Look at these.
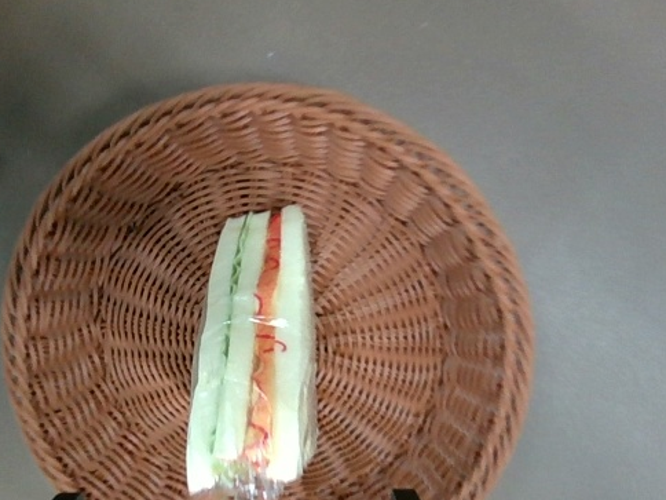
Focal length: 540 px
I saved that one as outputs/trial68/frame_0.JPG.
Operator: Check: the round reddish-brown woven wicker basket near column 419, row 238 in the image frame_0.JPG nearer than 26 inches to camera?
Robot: Yes
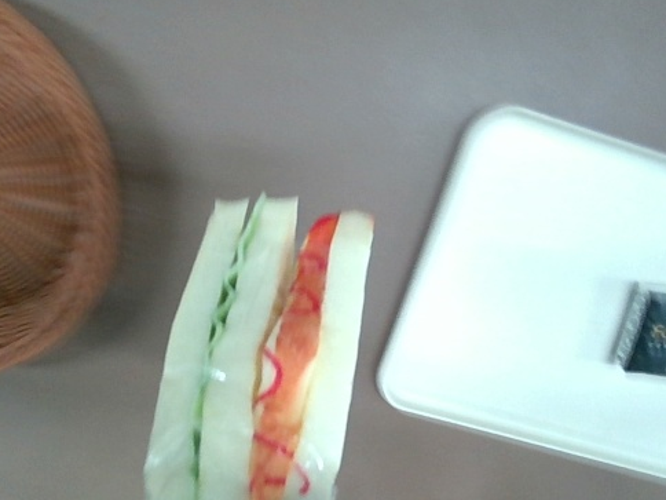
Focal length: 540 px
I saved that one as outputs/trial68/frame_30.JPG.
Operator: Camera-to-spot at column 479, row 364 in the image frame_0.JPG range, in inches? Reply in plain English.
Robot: Depth: 11.9 inches.
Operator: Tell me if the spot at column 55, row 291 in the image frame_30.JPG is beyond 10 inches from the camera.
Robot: Yes
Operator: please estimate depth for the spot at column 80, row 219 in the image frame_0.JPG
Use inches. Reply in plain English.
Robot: About 11.4 inches from the camera.
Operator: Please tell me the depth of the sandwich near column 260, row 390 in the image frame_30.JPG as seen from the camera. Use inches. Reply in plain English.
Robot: I'd say 4.4 inches.
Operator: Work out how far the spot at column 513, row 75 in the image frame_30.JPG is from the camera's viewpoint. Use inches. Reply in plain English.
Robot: The spot at column 513, row 75 in the image frame_30.JPG sits about 16.2 inches away.
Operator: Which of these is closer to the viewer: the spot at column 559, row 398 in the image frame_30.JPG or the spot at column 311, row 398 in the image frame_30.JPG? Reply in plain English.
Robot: The spot at column 311, row 398 in the image frame_30.JPG, by the look of it.
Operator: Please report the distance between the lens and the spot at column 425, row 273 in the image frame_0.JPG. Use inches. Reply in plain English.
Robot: I'd say 12.7 inches.
